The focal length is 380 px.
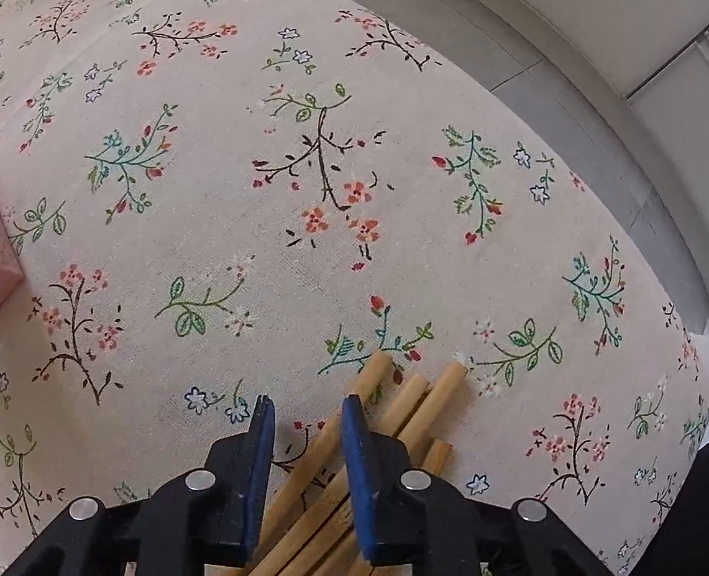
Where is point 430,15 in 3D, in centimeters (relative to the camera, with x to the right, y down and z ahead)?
(14.0, -45.5, 51.4)

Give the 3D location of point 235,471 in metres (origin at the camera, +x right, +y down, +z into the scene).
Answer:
(-0.027, 0.043, 0.079)

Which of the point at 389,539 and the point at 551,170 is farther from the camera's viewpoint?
the point at 551,170

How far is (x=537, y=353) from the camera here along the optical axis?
0.145 metres

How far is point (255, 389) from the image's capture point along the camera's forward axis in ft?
0.417

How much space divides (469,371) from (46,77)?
10.29 inches

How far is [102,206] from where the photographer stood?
0.130 meters

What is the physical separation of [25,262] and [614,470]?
292mm

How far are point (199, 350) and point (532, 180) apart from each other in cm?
15.9

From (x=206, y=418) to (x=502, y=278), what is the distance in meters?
0.126

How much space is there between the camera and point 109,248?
0.420 ft

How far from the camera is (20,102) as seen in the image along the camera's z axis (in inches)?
5.25

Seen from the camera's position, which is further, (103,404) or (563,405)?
(563,405)

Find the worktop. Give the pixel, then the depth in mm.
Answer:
(248,189), 140 mm

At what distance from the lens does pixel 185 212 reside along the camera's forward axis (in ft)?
0.442

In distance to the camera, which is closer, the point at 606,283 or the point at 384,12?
the point at 606,283

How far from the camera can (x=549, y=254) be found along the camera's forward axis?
154 mm

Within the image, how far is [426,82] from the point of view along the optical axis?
0.528ft
